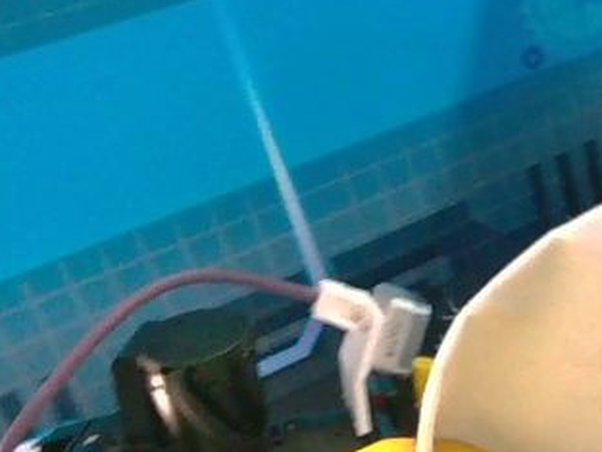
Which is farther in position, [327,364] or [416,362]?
[327,364]

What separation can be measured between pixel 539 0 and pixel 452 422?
2.821 ft

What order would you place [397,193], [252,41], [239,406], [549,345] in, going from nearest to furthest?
[549,345] < [239,406] < [252,41] < [397,193]

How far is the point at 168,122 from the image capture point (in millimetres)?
762

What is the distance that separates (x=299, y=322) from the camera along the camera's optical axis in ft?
2.787

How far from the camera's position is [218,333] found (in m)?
0.403

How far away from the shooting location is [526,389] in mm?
83

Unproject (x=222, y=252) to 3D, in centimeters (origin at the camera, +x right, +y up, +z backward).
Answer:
(-7.9, -2.8, -80.5)

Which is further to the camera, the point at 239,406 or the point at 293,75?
the point at 293,75

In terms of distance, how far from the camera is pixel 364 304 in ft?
1.358

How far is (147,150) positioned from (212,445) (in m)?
0.426

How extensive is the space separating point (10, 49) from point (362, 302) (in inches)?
18.14

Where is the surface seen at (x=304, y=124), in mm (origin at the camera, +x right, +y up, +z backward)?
(6, 108, -801)

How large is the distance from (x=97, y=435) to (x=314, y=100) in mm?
445

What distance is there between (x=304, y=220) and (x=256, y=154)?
3.51 inches

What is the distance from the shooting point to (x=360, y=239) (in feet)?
2.781

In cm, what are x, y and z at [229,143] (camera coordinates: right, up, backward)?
(-7.0, 8.4, -78.3)

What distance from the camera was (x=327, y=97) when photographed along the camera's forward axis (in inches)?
31.60

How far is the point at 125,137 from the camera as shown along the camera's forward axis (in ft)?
2.473

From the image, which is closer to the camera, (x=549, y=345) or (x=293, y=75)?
(x=549, y=345)

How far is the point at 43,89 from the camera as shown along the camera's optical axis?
0.725 metres

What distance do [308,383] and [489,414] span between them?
0.797m

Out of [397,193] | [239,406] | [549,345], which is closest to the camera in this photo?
[549,345]
